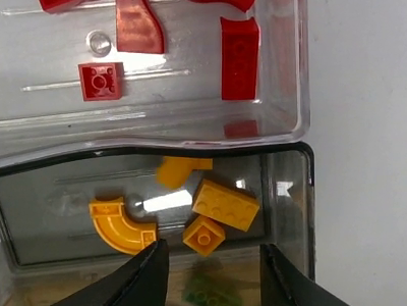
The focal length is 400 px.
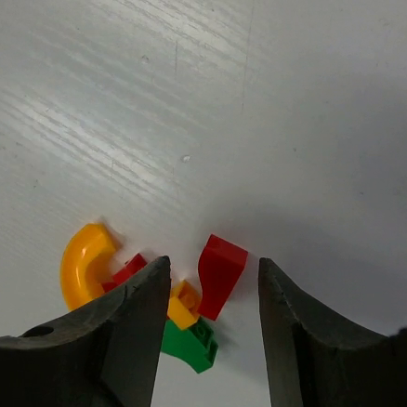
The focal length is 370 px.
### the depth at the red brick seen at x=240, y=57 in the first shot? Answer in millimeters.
175

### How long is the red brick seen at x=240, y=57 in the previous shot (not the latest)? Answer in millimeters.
34

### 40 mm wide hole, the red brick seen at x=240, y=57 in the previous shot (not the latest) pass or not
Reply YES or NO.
YES.

